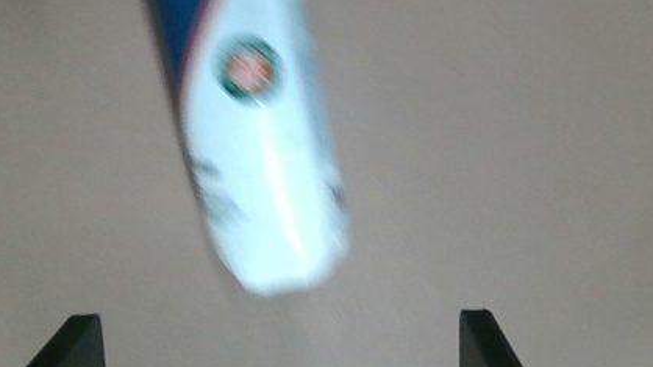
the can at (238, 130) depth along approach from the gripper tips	14 centimeters
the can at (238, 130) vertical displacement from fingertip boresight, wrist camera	3 centimeters up
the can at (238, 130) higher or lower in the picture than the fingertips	higher
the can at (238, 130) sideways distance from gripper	3 centimeters to the left
